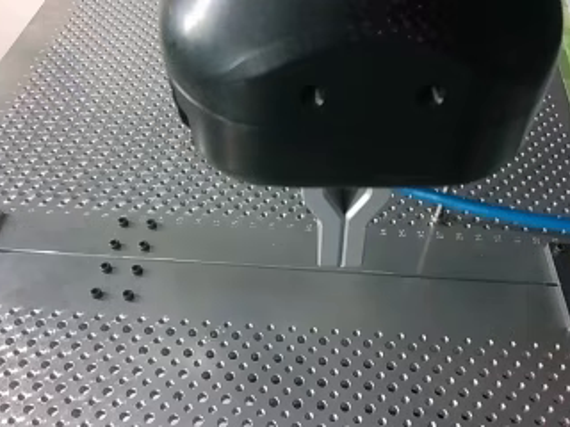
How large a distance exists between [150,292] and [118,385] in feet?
0.311

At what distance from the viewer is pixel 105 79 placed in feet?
2.486

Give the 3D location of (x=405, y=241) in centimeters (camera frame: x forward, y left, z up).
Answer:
(56.6, -12.7, -2.9)

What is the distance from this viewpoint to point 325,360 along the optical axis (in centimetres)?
47.6

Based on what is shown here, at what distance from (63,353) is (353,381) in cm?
25.7

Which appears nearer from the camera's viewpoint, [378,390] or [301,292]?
[378,390]

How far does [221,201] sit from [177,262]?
3.60 inches

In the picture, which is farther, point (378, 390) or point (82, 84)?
point (82, 84)

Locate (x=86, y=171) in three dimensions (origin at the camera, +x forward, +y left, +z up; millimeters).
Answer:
(636, 229, 48)

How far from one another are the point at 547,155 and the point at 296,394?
0.429m

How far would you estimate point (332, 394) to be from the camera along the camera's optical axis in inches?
18.00

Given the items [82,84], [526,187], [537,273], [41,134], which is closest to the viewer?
[537,273]

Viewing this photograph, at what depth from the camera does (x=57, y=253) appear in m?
0.557

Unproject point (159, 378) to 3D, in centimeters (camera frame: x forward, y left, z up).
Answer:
(46.5, 10.8, -14.2)

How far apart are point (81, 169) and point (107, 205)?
0.070 metres

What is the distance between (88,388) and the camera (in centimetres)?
46.2

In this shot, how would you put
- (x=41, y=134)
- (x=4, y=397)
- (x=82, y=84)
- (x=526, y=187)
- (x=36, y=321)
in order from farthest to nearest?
(x=82, y=84), (x=41, y=134), (x=526, y=187), (x=36, y=321), (x=4, y=397)

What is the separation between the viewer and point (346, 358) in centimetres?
47.6

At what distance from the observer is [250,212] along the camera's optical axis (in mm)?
594

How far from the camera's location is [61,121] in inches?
27.44

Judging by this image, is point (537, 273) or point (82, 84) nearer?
point (537, 273)

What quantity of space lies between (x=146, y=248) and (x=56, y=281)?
9.1 cm

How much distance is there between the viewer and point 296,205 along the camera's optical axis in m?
0.601
